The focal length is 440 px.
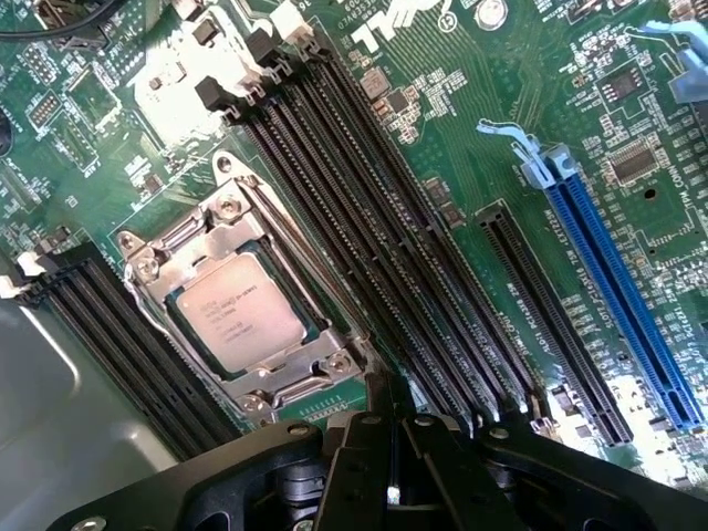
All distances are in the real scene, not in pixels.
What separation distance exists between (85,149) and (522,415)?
0.615 ft

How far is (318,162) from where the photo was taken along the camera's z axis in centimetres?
13.9

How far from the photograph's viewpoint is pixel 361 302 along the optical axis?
15.3cm

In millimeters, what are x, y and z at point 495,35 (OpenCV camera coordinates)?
(39, -64, 118)

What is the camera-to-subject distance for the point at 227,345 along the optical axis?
0.17 metres

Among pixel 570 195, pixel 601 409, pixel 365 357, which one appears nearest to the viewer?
pixel 570 195

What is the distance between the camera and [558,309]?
0.441 ft

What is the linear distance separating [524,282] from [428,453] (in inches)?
2.51

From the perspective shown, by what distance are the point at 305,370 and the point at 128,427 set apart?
10.7cm

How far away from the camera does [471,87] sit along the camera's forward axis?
125mm

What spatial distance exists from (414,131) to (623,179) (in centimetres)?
6.2

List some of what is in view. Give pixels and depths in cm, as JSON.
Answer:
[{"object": "motherboard socket", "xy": [239, 322], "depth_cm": 16.5}]

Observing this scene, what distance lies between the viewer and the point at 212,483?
8.2 cm

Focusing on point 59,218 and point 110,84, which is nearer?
point 110,84

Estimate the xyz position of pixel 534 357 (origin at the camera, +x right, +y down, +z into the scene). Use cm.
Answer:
(6.3, 3.0, 14.9)

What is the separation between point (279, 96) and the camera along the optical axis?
0.13 m

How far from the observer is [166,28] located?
13.9 centimetres

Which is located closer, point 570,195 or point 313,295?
point 570,195
